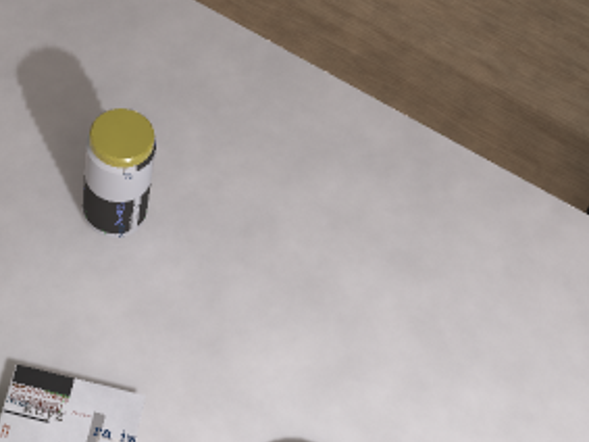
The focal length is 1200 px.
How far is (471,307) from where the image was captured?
1317 mm

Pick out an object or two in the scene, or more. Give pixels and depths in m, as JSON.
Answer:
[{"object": "jar", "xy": [117, 172], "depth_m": 1.169}]

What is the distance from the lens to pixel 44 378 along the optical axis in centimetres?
116.1

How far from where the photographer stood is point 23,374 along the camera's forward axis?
115.9cm

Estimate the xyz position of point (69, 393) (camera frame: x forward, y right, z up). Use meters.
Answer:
(1.159, -0.219, -0.169)

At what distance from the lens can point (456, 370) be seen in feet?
4.184

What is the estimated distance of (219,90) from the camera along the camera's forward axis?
1.410 metres

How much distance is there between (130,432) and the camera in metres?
1.150

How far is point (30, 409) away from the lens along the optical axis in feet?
3.746

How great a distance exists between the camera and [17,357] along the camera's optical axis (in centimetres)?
118.9
